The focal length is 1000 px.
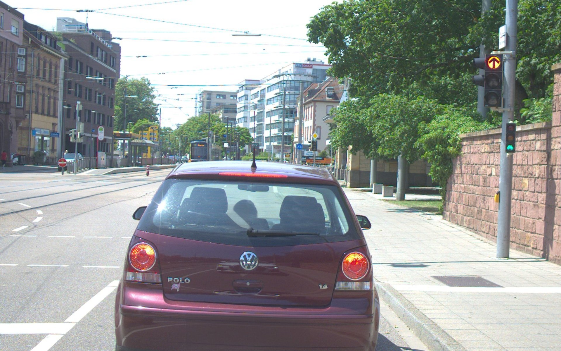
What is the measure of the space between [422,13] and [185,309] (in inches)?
768

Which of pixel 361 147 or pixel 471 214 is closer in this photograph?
pixel 471 214

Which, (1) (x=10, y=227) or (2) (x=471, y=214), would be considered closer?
(1) (x=10, y=227)

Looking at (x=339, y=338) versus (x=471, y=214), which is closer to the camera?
(x=339, y=338)

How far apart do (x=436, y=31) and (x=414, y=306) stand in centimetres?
2126

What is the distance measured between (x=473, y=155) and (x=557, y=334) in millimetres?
13683

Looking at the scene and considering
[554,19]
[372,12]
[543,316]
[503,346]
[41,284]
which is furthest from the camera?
[372,12]

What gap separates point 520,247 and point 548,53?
6.55 meters

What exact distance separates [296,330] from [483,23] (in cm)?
2278

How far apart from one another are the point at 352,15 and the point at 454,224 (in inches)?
282

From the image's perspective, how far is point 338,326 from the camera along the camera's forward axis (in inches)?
225

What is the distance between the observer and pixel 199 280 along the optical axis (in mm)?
5761

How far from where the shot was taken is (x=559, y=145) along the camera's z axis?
1537 centimetres

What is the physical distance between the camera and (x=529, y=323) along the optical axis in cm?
902

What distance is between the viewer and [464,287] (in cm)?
1168

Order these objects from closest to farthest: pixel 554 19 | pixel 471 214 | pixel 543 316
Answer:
pixel 543 316
pixel 471 214
pixel 554 19

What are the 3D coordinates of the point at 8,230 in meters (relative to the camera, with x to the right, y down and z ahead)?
(-5.08, 1.09, 18.85)

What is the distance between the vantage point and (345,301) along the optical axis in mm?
5788

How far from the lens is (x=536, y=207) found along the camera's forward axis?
16492 millimetres

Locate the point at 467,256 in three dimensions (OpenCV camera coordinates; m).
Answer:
(3.07, 1.35, 16.25)

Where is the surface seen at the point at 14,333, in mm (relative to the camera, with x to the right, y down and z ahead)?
(-2182, 1322, 8257)

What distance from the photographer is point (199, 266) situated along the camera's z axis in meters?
5.74

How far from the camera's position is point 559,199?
15.1 metres
